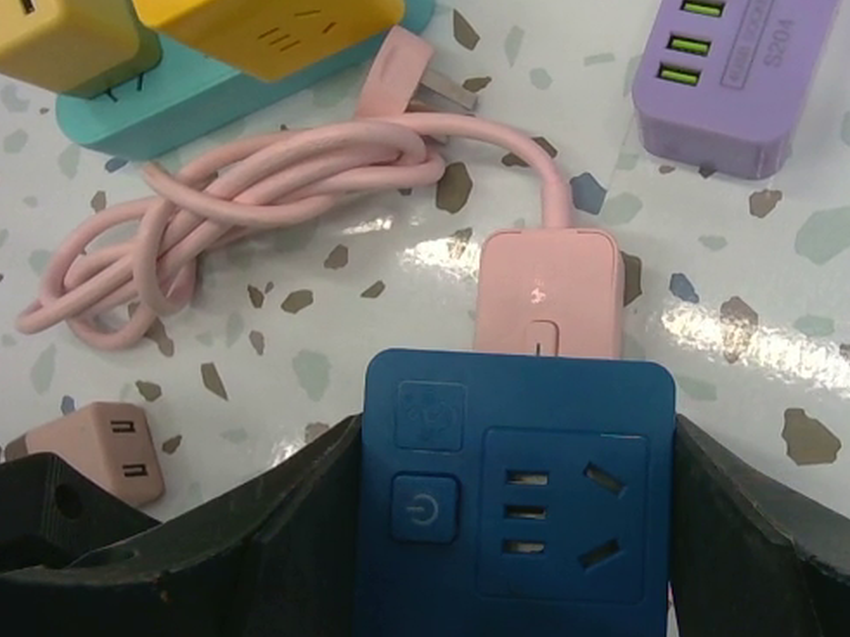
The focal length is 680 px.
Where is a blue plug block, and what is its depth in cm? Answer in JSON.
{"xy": [516, 445], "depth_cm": 12.5}
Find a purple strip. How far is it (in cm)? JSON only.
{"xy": [741, 45], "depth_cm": 19.7}
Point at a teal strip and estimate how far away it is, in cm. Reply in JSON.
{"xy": [215, 97], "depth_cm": 25.4}
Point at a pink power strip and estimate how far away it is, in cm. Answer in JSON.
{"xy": [546, 288], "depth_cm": 20.9}
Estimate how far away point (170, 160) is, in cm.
28.3
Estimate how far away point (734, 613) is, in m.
0.092
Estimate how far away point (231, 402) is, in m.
0.264
